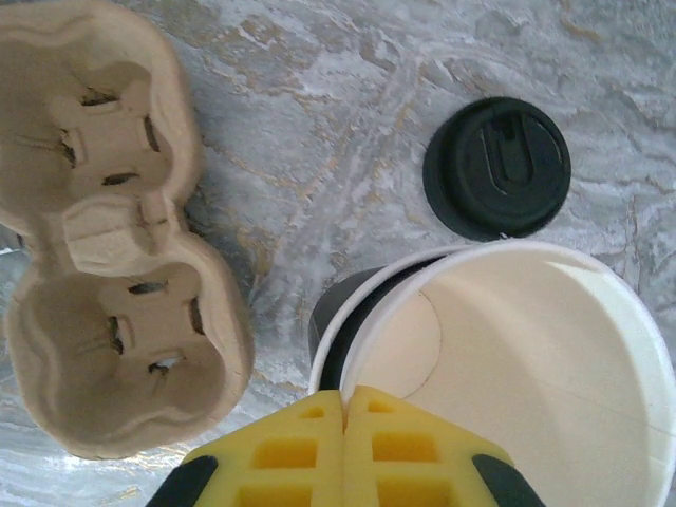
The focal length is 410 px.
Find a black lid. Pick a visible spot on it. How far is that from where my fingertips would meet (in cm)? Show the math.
Where the fingertips would meet: at (344, 410), depth ≈ 9.3 cm
Black lid: at (496, 169), depth ≈ 23.8 cm
Forward = object depth − fingertip depth = 23.8 − 9.3 = 14.5 cm
Right of the fingertips ≈ 9.0 cm
Down from the fingertips ≈ -8.4 cm
Distance = √(forward² + right² + down²) = √(14.5² + 9.0² + (-8.4)²) = 19.0 cm
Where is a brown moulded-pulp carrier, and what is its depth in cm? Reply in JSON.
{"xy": [125, 322], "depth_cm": 23.3}
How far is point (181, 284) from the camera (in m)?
0.237
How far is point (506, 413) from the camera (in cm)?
13.9
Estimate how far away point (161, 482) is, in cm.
25.7
